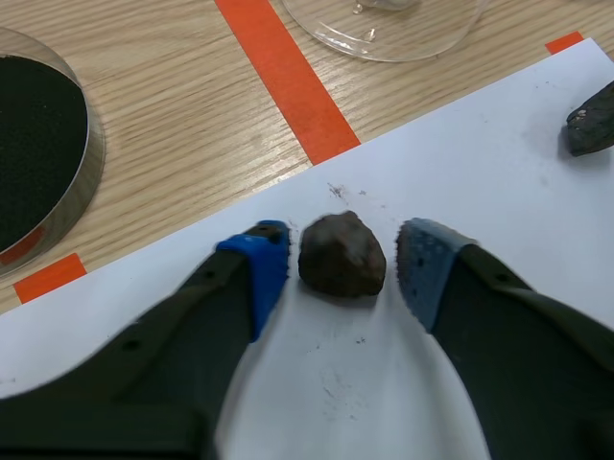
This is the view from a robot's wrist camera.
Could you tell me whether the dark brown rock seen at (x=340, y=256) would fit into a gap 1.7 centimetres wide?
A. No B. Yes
A. No
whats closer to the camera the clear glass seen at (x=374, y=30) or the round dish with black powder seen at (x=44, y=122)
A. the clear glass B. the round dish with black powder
B. the round dish with black powder
